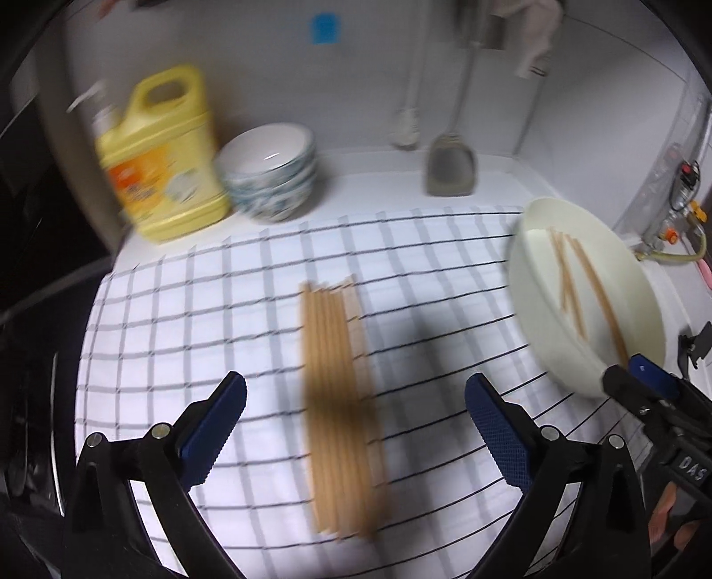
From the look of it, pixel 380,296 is 282 mm from the camera.
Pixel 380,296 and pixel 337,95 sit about 278 mm from each other.
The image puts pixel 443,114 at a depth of 352 mm.
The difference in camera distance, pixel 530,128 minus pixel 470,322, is 117 mm.
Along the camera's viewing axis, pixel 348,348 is 246 mm out.
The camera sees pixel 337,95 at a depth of 298 mm.
